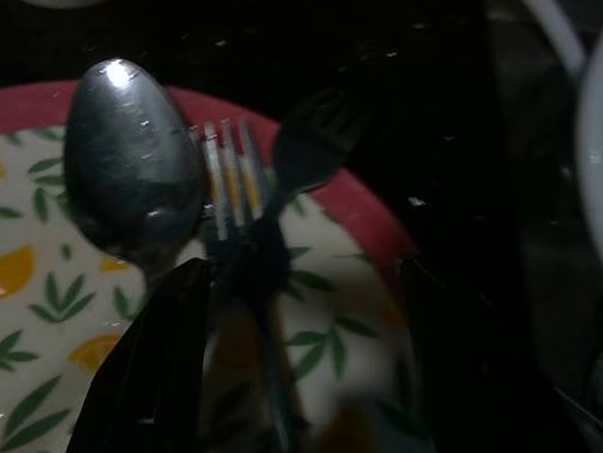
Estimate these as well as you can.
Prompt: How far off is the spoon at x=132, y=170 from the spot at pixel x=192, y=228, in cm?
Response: 2.4 cm

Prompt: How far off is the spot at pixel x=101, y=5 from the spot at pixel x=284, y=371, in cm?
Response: 18.5 cm

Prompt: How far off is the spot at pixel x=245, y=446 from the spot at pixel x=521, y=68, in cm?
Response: 20.7 cm

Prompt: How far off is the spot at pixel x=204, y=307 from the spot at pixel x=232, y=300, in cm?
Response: 2.9 cm

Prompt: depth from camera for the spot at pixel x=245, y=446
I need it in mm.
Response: 116 mm

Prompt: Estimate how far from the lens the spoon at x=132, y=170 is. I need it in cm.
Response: 13.4 cm

